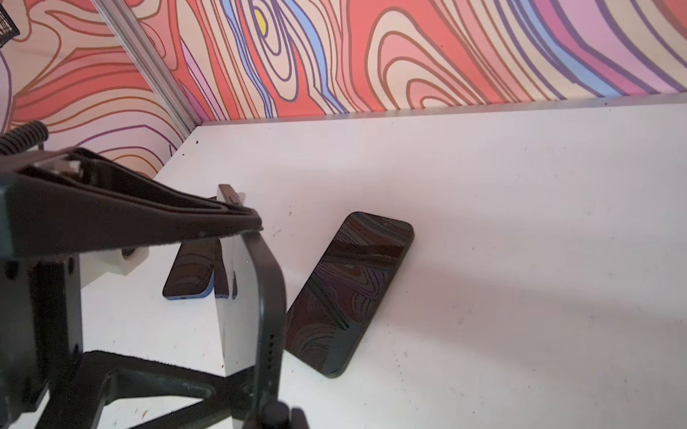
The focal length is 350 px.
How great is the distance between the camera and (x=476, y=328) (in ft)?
0.888

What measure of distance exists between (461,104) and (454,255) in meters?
0.227

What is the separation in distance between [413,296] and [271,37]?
40.2 centimetres

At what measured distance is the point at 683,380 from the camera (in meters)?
0.227

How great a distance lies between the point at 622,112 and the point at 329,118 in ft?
1.085

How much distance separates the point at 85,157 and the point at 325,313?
0.747ft

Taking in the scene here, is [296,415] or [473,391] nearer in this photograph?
[296,415]

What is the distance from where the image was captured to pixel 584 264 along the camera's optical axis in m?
0.282

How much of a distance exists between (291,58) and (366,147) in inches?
7.29

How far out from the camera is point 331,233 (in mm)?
374

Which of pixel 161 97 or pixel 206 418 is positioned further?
pixel 161 97

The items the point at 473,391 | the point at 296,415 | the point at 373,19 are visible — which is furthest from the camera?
the point at 373,19

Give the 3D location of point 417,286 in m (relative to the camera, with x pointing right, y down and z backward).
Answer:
(0.058, 0.057, -0.306)

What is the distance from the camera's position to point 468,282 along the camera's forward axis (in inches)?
11.66

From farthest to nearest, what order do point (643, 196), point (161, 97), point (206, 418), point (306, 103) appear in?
point (161, 97) → point (306, 103) → point (643, 196) → point (206, 418)

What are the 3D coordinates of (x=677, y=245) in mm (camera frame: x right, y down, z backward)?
(215, 21, -276)

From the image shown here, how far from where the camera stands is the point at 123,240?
0.321 feet

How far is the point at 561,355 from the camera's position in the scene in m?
0.247

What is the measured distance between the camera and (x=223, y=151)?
0.565 metres

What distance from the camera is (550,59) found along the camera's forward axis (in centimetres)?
40.5

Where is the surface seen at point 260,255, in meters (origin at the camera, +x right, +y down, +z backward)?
(-0.028, 0.012, -0.109)

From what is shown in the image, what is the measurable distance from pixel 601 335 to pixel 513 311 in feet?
0.153

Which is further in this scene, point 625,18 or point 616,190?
point 625,18
